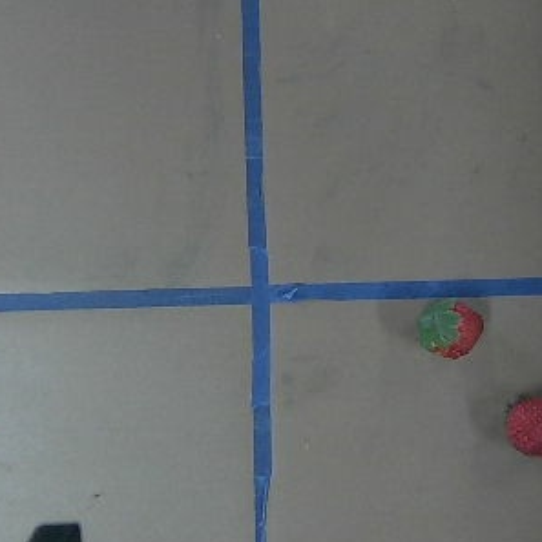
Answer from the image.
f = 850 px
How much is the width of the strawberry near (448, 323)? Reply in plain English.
The width of the strawberry near (448, 323) is 0.031 m.
